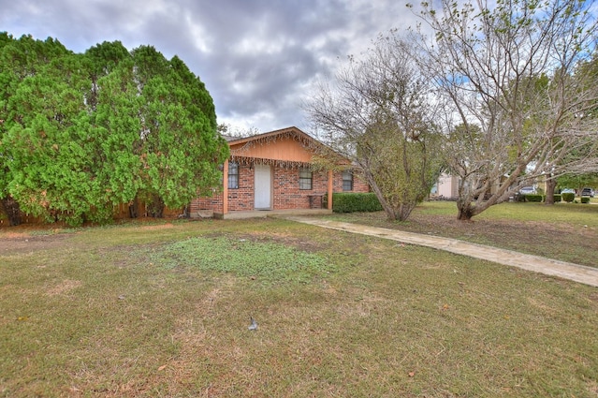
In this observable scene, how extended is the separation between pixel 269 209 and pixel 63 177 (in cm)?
736

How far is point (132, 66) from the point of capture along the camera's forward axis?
822cm

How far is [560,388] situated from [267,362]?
2.00 m

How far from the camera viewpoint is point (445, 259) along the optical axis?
498cm

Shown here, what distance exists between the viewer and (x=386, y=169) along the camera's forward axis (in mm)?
9426

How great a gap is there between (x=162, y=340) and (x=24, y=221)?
945cm

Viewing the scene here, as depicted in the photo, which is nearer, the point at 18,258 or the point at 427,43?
the point at 18,258

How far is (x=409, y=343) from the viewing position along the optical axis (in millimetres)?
2397

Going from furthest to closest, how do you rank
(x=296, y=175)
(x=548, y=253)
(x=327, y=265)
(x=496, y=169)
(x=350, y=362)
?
(x=296, y=175) → (x=496, y=169) → (x=548, y=253) → (x=327, y=265) → (x=350, y=362)

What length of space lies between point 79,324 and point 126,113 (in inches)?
267

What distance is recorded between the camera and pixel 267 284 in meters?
3.67

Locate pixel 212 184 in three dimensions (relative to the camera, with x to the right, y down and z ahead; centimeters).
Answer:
(-281, -49, 931)

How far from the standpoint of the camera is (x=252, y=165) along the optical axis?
39.6 feet

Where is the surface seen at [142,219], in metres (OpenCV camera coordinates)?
(-5.26, 0.69, 9.61)

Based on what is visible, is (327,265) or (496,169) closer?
(327,265)

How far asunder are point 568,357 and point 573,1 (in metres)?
6.85

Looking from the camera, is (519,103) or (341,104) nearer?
(519,103)

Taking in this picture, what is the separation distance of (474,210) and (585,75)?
4.87m

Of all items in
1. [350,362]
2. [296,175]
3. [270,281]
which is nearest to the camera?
[350,362]

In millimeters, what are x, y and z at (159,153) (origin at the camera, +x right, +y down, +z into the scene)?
(-4014, -1319, 8229)

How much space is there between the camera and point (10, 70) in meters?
6.94

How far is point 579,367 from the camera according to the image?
212cm

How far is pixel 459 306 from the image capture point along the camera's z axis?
3.11m
